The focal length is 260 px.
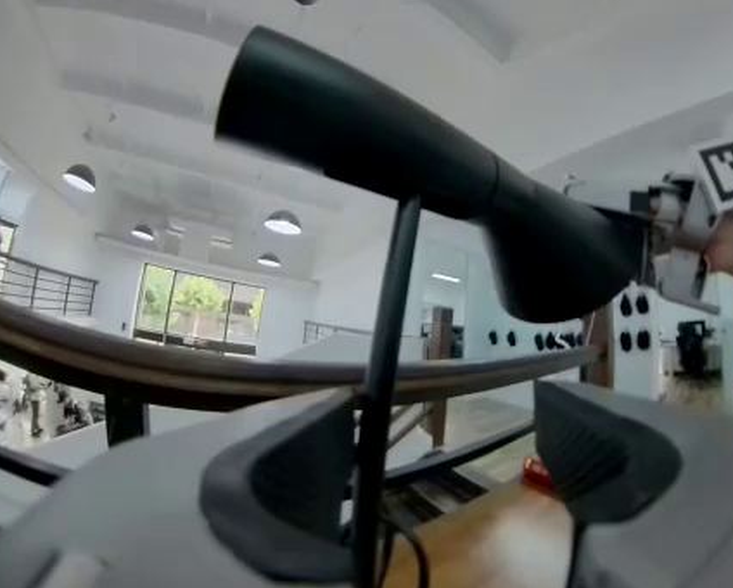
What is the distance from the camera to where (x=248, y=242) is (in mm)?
6757

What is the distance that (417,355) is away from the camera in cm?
225.1

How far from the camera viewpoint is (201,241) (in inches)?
243.35

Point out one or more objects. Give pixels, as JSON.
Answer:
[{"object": "stem", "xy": [389, 341]}]

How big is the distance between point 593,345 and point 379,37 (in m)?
3.468

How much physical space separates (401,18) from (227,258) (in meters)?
6.347

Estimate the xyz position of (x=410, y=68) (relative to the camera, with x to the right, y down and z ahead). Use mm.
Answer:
(372, -2694, 2432)

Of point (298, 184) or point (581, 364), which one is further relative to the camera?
point (298, 184)

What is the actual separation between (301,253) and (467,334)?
499.5 centimetres

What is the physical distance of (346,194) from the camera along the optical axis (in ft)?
17.556

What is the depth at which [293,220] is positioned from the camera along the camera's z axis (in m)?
3.861

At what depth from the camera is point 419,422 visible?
7.465ft

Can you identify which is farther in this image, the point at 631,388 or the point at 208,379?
the point at 631,388

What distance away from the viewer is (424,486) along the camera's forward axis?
1774 millimetres

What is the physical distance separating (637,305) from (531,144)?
2.622 meters

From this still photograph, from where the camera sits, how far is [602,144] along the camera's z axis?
1.122 metres

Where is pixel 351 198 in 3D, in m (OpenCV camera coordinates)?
(-0.370, -2.041, 5.453)

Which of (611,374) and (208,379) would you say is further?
(611,374)
